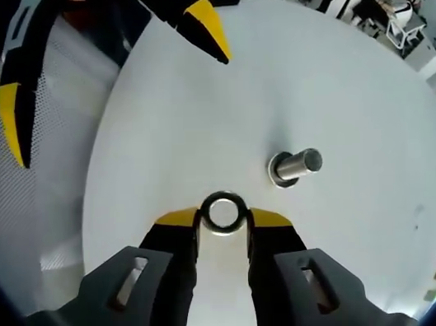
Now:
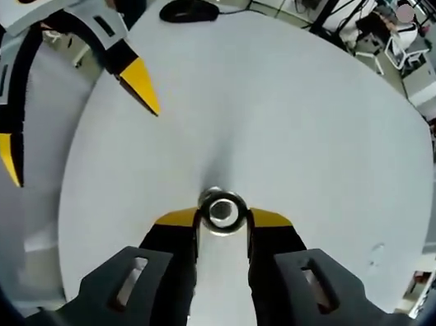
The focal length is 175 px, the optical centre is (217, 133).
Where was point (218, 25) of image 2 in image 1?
[241, 10]
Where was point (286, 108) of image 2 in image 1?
[323, 76]
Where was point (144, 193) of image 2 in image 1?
[197, 176]
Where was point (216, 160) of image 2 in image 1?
[273, 128]
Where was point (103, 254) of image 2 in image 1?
hidden
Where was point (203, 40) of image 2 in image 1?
[231, 21]
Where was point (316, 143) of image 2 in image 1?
[355, 107]
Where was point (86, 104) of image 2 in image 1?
[112, 90]
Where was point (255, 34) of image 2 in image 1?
[277, 16]
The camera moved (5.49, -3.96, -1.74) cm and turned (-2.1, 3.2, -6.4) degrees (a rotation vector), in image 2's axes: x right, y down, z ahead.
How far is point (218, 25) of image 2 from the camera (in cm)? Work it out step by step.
Same point in image 1: (241, 10)
Lens distortion: too large to triangulate
Depth ≈ 28.0 cm
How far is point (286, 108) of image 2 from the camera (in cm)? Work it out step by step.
Same point in image 1: (323, 76)
Lens distortion: too large to triangulate
Depth ≈ 24.3 cm
